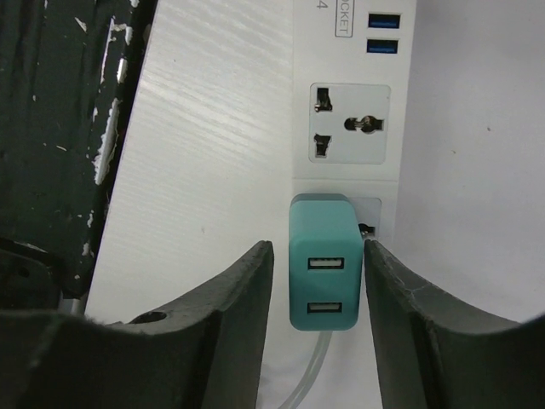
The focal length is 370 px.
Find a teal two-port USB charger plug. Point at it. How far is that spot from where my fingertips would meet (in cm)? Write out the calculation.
Where the fingertips would meet: at (316, 247), depth ≈ 15.0 cm
Teal two-port USB charger plug: at (325, 259), depth ≈ 12.6 cm
Ahead = object depth − fingertip depth = 12.6 − 15.0 = -2.4 cm
Right of the fingertips ≈ 0.3 cm
Down from the fingertips ≈ 0.2 cm
Straight-line distance = √(ahead² + right² + down²) = √((-2.4)² + 0.3² + 0.2²) = 2.4 cm
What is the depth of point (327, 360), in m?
0.237
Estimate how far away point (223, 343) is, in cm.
7.6
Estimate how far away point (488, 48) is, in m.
0.176
